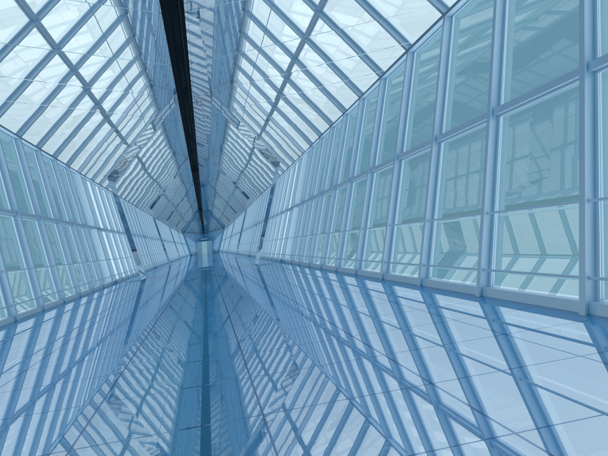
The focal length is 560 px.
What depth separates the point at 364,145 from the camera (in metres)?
30.5

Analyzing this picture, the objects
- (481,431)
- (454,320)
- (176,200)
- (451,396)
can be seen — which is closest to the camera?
(481,431)

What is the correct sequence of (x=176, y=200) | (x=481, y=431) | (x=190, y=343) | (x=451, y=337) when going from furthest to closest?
(x=176, y=200) → (x=190, y=343) → (x=451, y=337) → (x=481, y=431)

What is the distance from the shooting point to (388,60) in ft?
38.6

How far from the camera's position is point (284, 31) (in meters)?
7.79

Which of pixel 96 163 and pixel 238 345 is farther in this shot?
pixel 96 163

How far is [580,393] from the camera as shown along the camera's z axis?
3.19 metres

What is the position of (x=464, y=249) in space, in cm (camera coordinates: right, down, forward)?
(875, 108, 3196)

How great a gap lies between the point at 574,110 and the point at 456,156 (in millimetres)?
15116

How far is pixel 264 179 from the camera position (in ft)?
106

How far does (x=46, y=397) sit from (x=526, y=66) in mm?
42855

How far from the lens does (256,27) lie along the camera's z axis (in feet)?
23.8

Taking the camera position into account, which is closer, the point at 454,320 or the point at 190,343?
the point at 454,320

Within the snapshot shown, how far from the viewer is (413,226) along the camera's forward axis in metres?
28.6

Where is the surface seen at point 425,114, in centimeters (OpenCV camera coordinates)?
(746, -671, 3343)

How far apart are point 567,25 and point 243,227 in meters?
31.1

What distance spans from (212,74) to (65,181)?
28.3 m

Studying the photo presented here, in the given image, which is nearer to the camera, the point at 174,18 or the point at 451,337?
the point at 451,337

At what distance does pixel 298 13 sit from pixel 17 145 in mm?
11691

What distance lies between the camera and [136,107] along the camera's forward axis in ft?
35.8

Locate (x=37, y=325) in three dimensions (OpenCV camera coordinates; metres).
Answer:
(-4.50, 1.55, 10.39)

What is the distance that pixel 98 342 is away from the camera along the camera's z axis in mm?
7394

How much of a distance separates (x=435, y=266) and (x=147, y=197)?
2724cm
